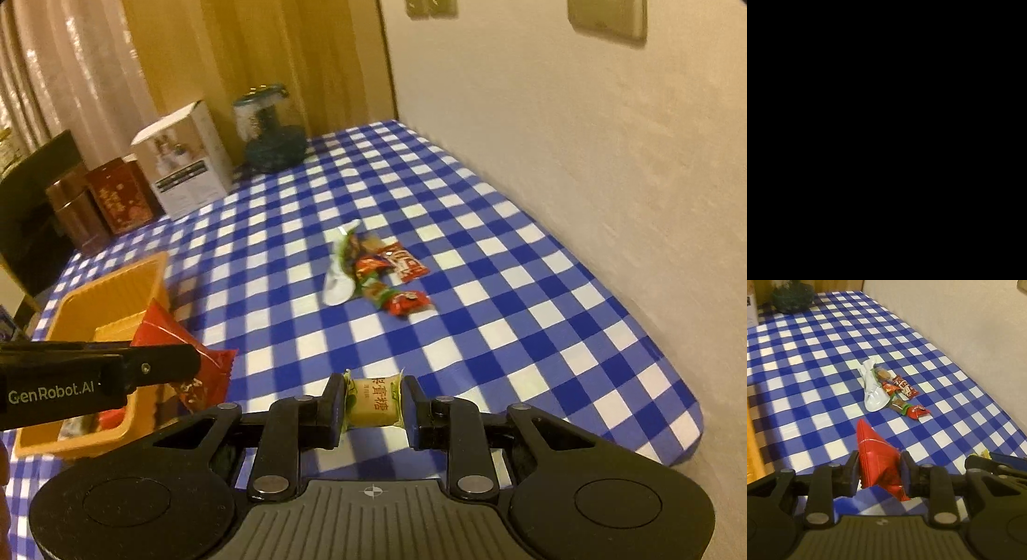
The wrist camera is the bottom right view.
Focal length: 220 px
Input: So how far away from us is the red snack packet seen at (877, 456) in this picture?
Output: ~14.2 cm
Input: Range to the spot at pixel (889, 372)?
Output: ~43.6 cm
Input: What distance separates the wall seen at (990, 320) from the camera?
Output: ~38.7 cm
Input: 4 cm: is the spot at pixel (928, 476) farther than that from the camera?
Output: Yep
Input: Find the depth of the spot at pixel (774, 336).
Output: ~44.0 cm
